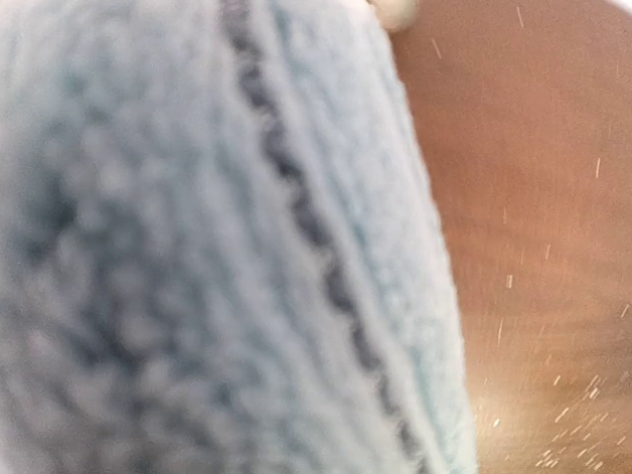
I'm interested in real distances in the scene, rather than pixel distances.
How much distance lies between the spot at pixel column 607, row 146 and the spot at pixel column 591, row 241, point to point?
~10 cm
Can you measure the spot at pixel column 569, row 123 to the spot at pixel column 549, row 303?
~17 cm
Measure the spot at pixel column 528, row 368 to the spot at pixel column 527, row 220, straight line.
~13 cm
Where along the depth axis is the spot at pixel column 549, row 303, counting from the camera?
~25 cm
